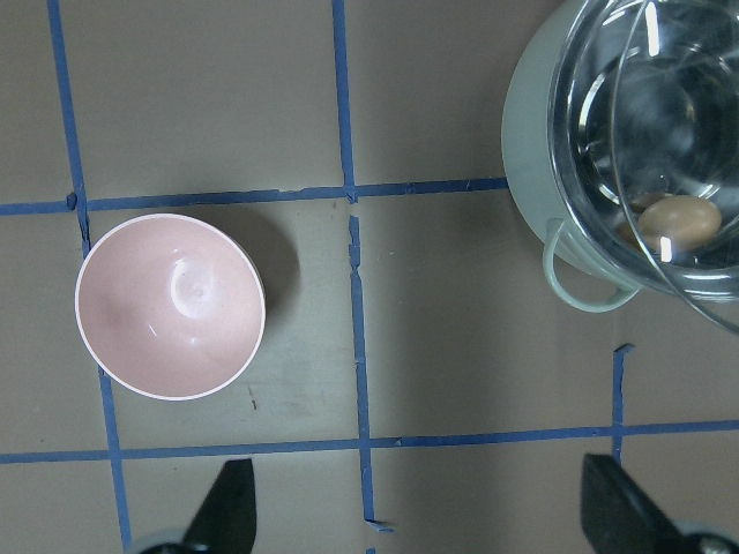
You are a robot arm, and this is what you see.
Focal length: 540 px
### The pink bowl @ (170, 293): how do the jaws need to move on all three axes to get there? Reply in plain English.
The displacement from the fingertips to the pink bowl in the end-effector frame is 194 mm left, 9 mm up and 316 mm forward.

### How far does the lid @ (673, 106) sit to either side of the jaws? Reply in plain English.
Lining my fingers up with the lid @ (673, 106) takes a sideways move of 220 mm right.

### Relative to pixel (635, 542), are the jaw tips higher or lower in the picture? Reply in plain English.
The jaw tips are higher in the picture.

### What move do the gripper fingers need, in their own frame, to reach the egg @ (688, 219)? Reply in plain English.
To land the fingertips on the egg @ (688, 219), translate the gripper 198 mm right, 74 mm up and 210 mm forward.

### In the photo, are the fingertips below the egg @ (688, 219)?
Yes.

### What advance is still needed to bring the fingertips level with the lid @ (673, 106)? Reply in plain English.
Counting only the direction the gripper points, the lid @ (673, 106) is ahead of the jaw tips by 277 mm.

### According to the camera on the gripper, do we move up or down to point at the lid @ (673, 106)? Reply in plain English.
In the camera picture, the vertical way to aim at the lid @ (673, 106) is up.

